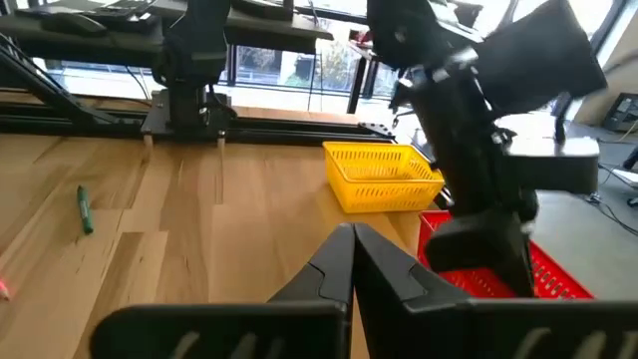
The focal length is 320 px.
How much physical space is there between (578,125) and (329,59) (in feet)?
12.178

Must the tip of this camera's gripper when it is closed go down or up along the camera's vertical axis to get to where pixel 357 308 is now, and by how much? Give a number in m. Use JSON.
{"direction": "down", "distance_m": 0.099}

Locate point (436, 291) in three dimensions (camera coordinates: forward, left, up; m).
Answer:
(0.062, -0.021, -0.021)

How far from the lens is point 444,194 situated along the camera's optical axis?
0.477m

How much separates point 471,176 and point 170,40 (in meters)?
0.419

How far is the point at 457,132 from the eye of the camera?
255 millimetres

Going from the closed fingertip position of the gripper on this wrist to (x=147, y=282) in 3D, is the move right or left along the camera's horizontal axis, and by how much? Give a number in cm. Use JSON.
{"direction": "left", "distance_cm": 17.0}

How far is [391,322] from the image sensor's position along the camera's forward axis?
6.4cm

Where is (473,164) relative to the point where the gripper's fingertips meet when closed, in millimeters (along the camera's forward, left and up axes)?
(143, -105, 31)

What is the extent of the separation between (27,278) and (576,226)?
2.756 meters

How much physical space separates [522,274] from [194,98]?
47.6 centimetres

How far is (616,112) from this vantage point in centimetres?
448.0

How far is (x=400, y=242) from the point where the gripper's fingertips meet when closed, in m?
0.302

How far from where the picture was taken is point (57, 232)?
316 millimetres

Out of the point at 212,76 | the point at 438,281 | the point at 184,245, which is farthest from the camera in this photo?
the point at 212,76

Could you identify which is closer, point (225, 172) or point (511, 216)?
point (511, 216)

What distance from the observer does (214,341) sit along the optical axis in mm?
36

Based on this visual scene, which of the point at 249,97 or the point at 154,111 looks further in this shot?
the point at 249,97

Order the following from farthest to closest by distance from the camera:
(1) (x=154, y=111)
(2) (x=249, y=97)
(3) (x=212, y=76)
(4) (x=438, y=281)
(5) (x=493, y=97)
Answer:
(2) (x=249, y=97) → (1) (x=154, y=111) → (3) (x=212, y=76) → (5) (x=493, y=97) → (4) (x=438, y=281)

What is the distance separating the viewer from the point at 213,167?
470 mm

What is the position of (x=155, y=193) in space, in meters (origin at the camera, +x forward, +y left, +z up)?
(0.395, 0.209, -0.016)

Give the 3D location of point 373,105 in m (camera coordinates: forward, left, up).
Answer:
(3.512, -0.520, 0.818)

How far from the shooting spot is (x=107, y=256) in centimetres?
30.3

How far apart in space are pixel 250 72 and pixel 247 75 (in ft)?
0.154

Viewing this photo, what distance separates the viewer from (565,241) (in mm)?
2006

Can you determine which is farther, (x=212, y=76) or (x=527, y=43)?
(x=212, y=76)

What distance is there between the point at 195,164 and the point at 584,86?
1.457ft
